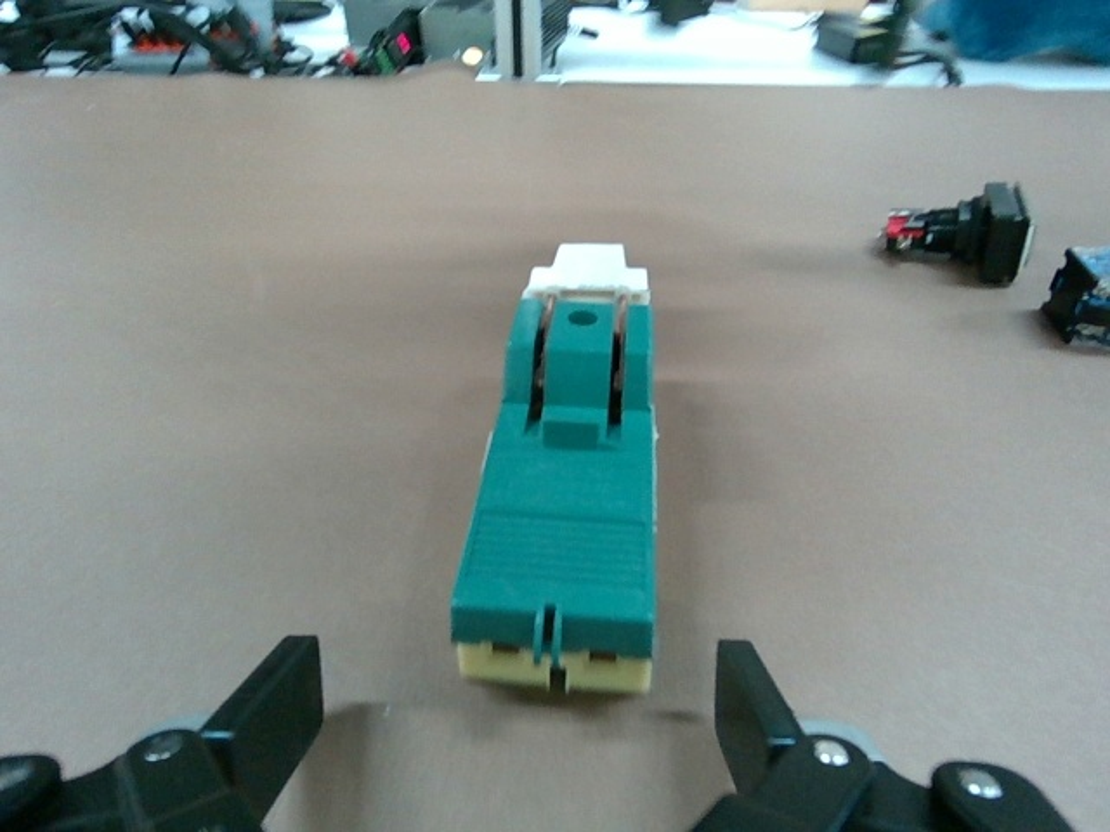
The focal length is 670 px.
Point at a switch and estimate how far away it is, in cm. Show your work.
Position in the image: (564, 503)
Edges: (484, 463), (655, 470)
Apparent span = √((655 - 484)² + (470 - 463)²) = 171 px
Real span ≈ 4.3 cm
Distance from the camera = focal length × real span / apparent span = 670 × 4.3 / 171 = 16.8 cm
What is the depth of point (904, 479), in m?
0.212
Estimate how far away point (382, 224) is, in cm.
37.0
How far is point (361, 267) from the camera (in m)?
0.327
